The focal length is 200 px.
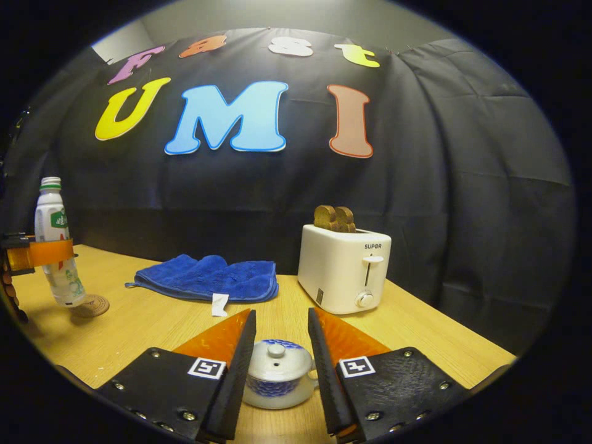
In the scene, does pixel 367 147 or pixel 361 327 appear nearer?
pixel 361 327

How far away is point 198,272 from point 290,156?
40.4 cm

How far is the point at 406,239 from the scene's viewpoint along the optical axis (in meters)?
0.537

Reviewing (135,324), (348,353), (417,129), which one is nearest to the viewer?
(348,353)

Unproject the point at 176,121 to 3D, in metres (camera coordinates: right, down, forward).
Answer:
(-0.355, -0.355, 0.440)

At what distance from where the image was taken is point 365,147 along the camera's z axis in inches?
21.64

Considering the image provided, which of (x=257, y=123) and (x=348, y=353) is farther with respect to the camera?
(x=257, y=123)

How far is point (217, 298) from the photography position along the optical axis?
30.0 cm

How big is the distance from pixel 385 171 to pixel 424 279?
1.304 ft

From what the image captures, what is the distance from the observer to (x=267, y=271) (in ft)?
1.423

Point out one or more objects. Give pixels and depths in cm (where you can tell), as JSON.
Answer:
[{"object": "bottle", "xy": [53, 222]}, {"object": "round coaster", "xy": [91, 305]}, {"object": "wooden table", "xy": [171, 336], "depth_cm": 18.7}]

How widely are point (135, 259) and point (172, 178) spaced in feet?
1.076

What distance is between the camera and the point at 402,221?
1.794ft

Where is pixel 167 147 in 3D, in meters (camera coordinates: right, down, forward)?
(-0.367, -0.252, 0.442)

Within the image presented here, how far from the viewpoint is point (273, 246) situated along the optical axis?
0.529 meters

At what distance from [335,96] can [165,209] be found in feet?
2.230

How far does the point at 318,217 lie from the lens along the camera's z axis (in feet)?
1.428

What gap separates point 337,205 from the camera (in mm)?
550
